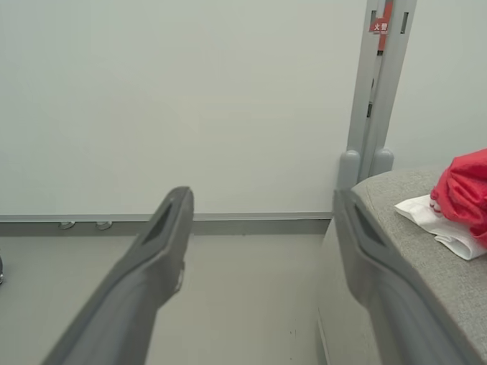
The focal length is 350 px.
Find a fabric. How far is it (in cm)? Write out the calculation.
Location: (415, 208)
Edges: (407, 199), (482, 254)
Span in the image = √((482 − 407)² + (254 − 199)²) = 93 px
Real span ≈ 9.4 cm
Depth = focal length × real span ÷ span in the image = 350 × 9.4 ÷ 93 = 35.4 cm
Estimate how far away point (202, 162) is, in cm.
77.6
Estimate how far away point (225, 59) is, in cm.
66.3
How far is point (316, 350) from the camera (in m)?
0.64
